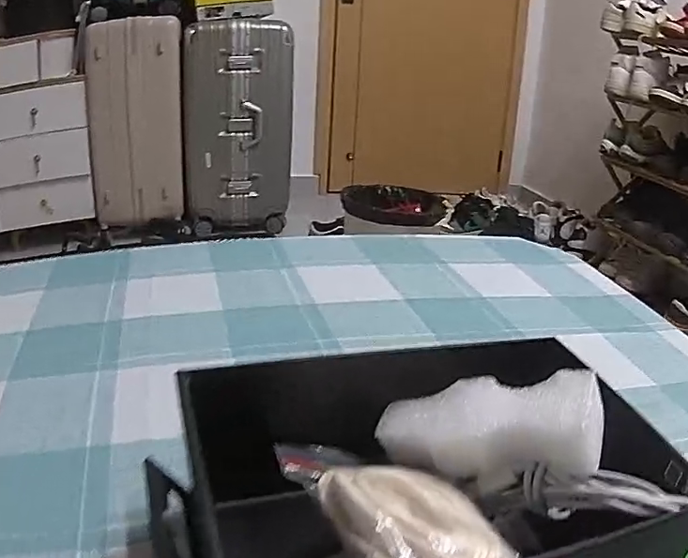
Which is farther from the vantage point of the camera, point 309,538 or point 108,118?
point 108,118

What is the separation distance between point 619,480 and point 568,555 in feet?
0.185

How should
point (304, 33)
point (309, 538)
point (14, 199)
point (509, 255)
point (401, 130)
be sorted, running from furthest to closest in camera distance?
1. point (401, 130)
2. point (304, 33)
3. point (14, 199)
4. point (509, 255)
5. point (309, 538)

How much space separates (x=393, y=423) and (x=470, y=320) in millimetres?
232

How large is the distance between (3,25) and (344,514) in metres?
1.975

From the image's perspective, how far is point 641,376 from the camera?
39.3 centimetres

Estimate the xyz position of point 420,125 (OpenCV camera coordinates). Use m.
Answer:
(0.335, -0.695, 2.499)

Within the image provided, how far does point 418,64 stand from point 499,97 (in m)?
0.427

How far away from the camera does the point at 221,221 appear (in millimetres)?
1905

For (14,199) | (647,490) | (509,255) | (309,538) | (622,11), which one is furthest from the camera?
(14,199)

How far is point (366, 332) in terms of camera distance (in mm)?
413

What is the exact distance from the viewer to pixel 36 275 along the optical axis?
1.585ft

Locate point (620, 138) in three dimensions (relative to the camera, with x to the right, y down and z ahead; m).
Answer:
(0.864, -0.488, 1.654)

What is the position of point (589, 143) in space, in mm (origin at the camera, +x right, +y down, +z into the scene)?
(998, -604, 2195)

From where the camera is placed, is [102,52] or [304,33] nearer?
[102,52]

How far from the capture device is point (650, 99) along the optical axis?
4.797ft

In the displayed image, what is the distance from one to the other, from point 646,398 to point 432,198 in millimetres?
1057

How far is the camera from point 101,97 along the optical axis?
165.6 centimetres

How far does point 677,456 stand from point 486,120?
8.446 feet

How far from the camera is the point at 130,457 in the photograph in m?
0.267

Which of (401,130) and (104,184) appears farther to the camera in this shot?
(401,130)

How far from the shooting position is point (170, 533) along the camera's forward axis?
15.6 cm

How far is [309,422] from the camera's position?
0.233 metres
